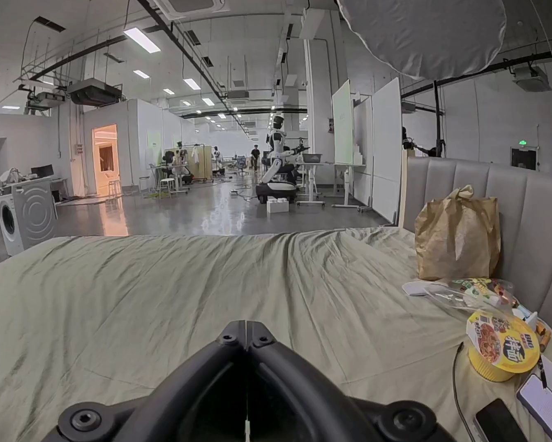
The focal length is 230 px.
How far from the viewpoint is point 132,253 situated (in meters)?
0.781

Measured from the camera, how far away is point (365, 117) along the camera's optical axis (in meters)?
3.412

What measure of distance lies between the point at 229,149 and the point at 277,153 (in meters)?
3.380

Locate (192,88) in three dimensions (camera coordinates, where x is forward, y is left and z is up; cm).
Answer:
(655.1, 262.5, 437.5)

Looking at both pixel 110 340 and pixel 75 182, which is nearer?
pixel 110 340

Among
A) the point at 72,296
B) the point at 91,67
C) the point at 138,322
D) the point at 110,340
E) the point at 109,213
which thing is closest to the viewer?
the point at 110,340

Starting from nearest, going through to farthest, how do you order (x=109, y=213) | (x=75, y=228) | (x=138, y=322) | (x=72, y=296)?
(x=138, y=322) < (x=72, y=296) < (x=75, y=228) < (x=109, y=213)

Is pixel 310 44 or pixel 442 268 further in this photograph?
pixel 310 44

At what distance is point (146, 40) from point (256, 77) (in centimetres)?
425.4

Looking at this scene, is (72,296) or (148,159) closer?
(72,296)

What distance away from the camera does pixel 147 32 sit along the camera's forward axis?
3054 mm

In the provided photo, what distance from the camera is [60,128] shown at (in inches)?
181.67

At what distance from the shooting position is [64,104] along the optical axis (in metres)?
4.500

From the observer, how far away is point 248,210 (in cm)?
380.5

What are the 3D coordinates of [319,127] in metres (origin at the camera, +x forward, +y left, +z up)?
(5.524, -1.138, 2.315)

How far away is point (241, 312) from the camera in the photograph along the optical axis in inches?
19.38

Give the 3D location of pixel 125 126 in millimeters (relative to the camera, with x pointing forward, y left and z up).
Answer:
(5679, 4432, 2884)

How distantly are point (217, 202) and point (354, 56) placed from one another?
577.7cm

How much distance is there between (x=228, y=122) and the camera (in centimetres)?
673.2

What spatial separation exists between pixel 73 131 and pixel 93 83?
71.01 inches

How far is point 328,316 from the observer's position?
0.483 m

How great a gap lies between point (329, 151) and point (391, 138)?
3.127 meters

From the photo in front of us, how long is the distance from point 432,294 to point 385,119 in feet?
9.171
